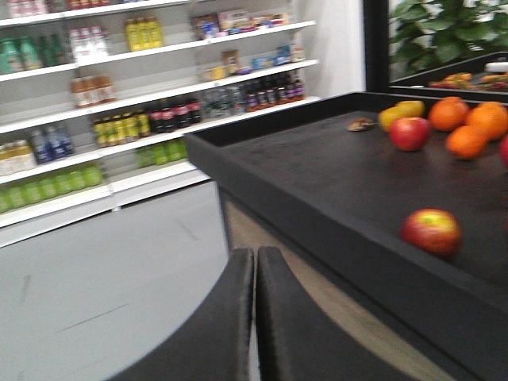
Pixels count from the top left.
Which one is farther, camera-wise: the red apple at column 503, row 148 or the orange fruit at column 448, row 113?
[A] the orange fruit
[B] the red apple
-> A
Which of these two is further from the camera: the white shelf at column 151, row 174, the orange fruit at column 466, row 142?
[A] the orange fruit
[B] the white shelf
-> B
